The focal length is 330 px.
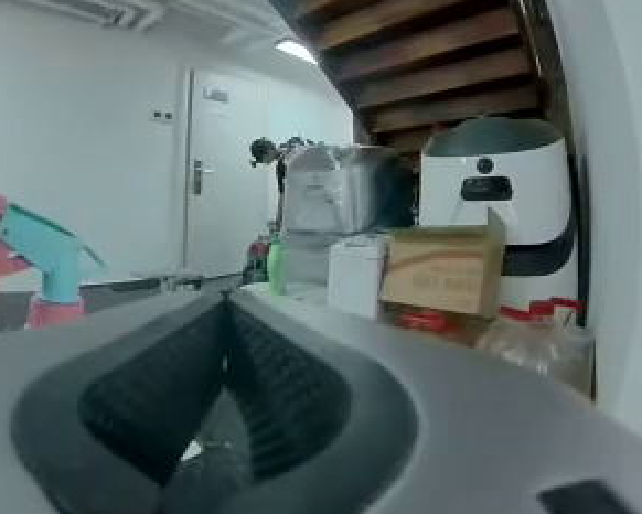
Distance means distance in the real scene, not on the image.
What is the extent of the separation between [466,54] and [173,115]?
229.8cm

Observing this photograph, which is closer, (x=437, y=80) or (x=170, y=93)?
(x=437, y=80)

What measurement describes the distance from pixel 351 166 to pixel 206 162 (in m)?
1.775

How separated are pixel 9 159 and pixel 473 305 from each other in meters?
2.625

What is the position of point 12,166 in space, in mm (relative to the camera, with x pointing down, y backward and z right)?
(-446, -1593, -2056)

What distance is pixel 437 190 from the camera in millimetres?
1186

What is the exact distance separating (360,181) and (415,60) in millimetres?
900

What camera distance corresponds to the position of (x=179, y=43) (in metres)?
2.365

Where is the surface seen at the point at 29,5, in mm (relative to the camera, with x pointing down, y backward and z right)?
(-1692, -1328, -2108)

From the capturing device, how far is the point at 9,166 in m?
1.582

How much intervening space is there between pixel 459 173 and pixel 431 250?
308mm

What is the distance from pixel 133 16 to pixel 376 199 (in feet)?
7.077

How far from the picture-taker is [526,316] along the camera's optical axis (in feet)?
2.631

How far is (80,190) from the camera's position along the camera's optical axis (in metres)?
2.002

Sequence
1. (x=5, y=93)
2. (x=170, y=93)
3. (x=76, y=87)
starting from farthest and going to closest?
(x=170, y=93) > (x=76, y=87) > (x=5, y=93)

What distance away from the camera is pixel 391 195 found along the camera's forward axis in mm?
1681

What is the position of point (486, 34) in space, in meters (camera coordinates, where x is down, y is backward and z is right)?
(-1.068, -1.464, 0.944)

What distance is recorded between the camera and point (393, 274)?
1084 mm

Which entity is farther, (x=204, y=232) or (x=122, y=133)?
(x=204, y=232)

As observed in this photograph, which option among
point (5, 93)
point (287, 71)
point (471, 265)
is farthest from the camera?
point (287, 71)

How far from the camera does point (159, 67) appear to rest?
2.276 m

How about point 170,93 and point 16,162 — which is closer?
point 16,162

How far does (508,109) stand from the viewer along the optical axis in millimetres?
1890
